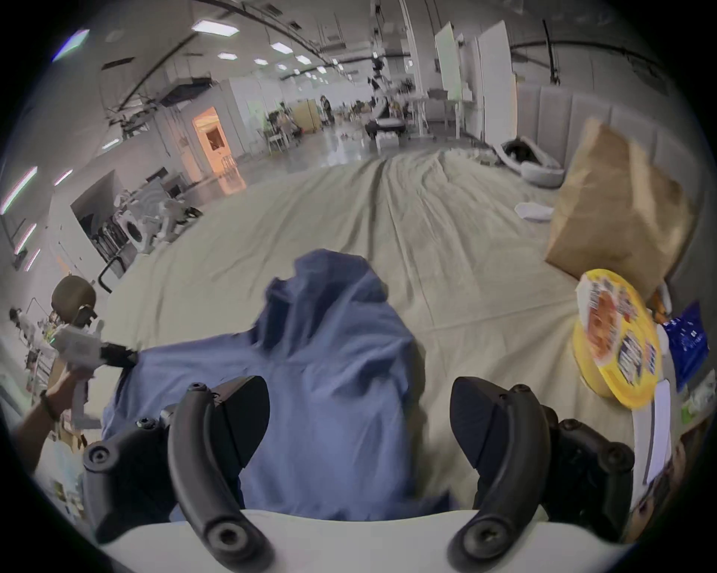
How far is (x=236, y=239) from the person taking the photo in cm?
48.3

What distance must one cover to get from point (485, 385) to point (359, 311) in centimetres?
18.2

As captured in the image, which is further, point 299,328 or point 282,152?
point 282,152

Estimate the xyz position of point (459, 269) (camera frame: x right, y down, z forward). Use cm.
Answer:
(14.6, -2.5, 28.5)

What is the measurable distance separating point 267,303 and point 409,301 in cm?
19.2

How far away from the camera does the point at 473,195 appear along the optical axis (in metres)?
0.42

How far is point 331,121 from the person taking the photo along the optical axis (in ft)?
17.09

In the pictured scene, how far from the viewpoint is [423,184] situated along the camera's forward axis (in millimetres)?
492

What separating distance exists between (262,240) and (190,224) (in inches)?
25.15

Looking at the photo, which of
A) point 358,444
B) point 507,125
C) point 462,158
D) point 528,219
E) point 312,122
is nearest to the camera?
point 358,444

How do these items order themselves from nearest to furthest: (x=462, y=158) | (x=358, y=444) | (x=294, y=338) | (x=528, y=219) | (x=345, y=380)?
(x=358, y=444) → (x=345, y=380) → (x=294, y=338) → (x=528, y=219) → (x=462, y=158)

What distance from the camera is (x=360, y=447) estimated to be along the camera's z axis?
152mm

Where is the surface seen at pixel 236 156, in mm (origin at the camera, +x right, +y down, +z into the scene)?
(-3910, -4165, 5234)

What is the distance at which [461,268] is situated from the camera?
0.29 metres

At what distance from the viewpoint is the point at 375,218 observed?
0.41 metres

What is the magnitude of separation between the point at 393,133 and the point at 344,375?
3561mm

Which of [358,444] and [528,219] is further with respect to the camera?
[528,219]

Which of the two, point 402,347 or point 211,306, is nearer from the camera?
point 402,347

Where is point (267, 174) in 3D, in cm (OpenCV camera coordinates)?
(-156.2, -194.4, 312.6)

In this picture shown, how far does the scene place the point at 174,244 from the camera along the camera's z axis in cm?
62.7

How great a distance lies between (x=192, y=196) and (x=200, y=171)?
1971 millimetres

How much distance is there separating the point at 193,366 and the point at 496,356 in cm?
41.1

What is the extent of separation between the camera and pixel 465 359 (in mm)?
202
